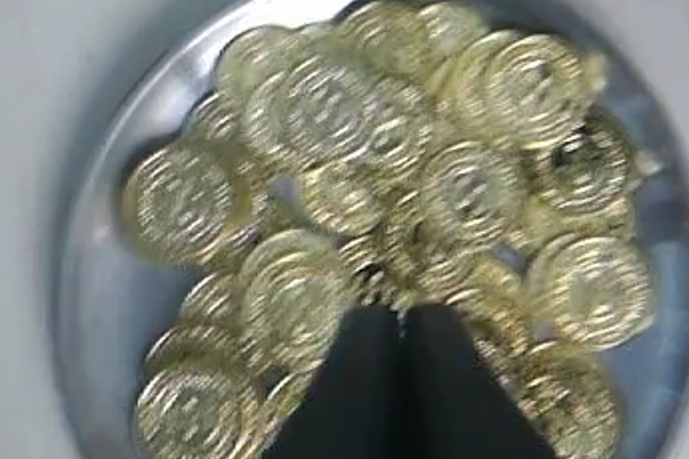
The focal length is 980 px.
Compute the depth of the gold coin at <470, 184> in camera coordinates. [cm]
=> Roughly 31.7 centimeters
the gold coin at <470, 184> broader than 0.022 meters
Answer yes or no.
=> Yes
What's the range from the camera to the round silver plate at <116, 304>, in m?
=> Roughly 0.311 meters
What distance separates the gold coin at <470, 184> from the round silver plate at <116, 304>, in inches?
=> Roughly 4.6 inches
